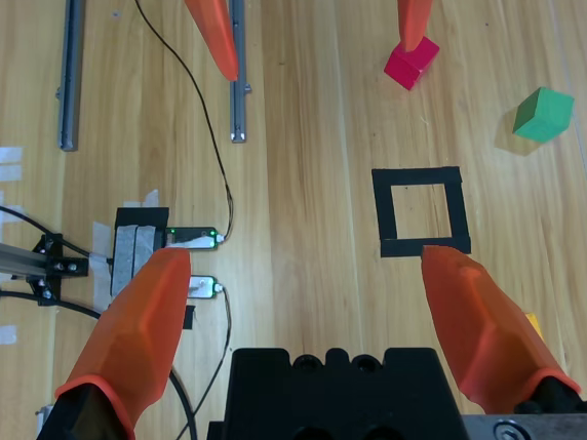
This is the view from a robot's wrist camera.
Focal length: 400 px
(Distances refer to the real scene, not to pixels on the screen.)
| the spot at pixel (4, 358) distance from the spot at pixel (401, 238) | 43.1 centimeters |
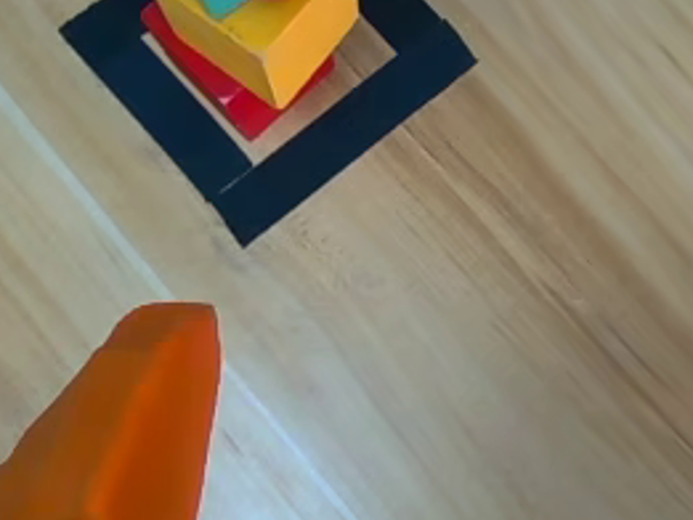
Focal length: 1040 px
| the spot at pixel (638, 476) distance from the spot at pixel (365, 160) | 13.9 centimeters |
